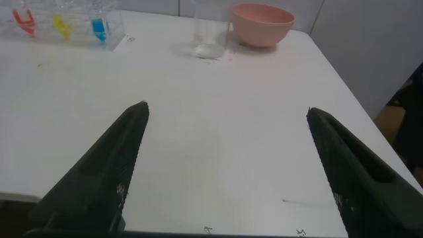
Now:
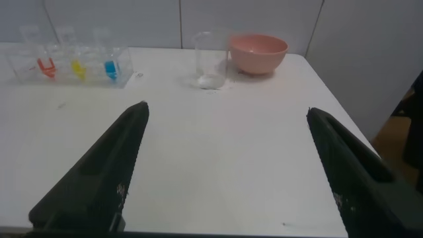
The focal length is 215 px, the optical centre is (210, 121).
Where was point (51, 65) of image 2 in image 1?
[29, 19]
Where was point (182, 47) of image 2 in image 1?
[179, 14]
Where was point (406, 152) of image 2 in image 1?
[395, 142]
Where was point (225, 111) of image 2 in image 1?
[223, 82]
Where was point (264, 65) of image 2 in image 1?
[268, 36]
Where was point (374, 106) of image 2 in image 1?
[372, 93]
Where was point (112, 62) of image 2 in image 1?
[100, 20]
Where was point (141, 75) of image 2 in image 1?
[133, 39]
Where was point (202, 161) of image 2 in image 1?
[197, 131]
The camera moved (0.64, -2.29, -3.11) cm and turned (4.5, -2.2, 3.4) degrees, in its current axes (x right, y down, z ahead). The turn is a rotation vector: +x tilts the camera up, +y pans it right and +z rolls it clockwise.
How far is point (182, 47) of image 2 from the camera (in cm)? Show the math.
In image 1: (179, 14)
Lens distortion: small
With the camera's turn undone = (179, 14) rotated by (-4.5, 2.2, -3.4) degrees = (183, 36)
Disparity in y = 36 - 47 = -11 px
Pixels from centre = 36 - 121 = -85 px
Depth = (focal length * move down - pixels from centre * move ahead) / disparity = (215 * (-2.29) - (-85) * (-3.11)) / (-11) = (-492.35 - 264.35) / (-11) = -756.7 / (-11) = 68.8 cm
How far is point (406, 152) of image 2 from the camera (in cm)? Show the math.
In image 1: (395, 142)
Lens distortion: small
With the camera's turn undone = (395, 142) rotated by (-4.5, 2.2, -3.4) degrees = (413, 148)
Disparity in x = 413 - 406 = 7 px, too small to triangulate
Estimated depth ≈ 99.8 cm
